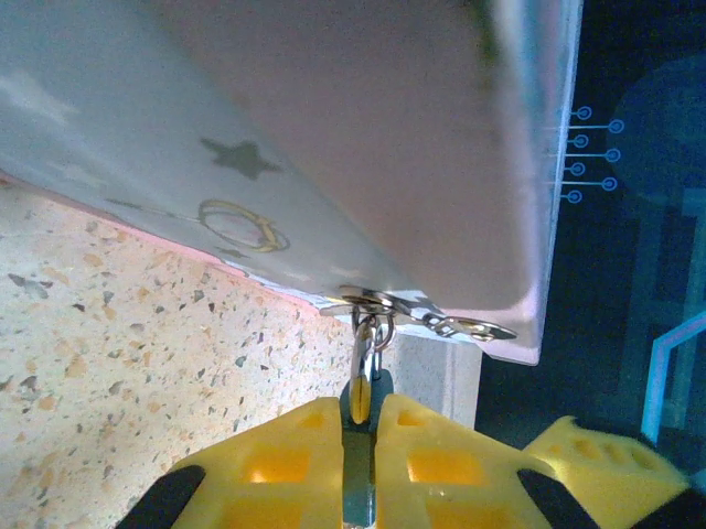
Looking through the camera, the spot at pixel (117, 389) is about 0.09 m away.
In the real scene, the spot at pixel (507, 374) and the spot at pixel (67, 300) are separated by 0.63 m, point to point.
The actual distance between the spot at pixel (611, 324) and the spot at pixel (31, 479) is close to 0.63 m.
The vector from the spot at pixel (569, 183) to the spot at pixel (22, 506) has a length of 0.63 m.
Looking at the spot at pixel (31, 479) and the spot at pixel (507, 374), the camera sits closer to the spot at pixel (31, 479).
In this image, the depth of the spot at pixel (22, 506) is roughly 0.07 m.
Measured from the camera, the closer of the spot at pixel (67, 300) and the spot at pixel (611, 324) is the spot at pixel (67, 300).
